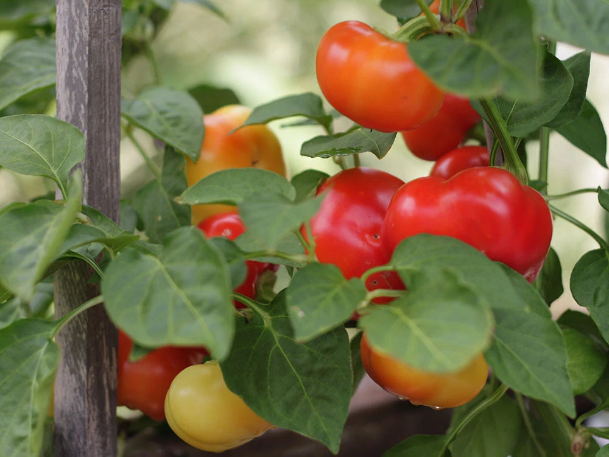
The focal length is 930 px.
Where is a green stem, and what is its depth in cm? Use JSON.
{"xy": [505, 140], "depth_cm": 48.1}
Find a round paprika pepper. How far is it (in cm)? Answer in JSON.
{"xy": [475, 216], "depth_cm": 44.3}
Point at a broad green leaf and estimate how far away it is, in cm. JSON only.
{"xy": [467, 267], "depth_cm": 39.6}
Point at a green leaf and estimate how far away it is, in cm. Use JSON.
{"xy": [531, 350], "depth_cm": 41.2}
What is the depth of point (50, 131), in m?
0.482
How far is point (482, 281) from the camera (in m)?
0.390
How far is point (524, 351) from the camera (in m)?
0.412
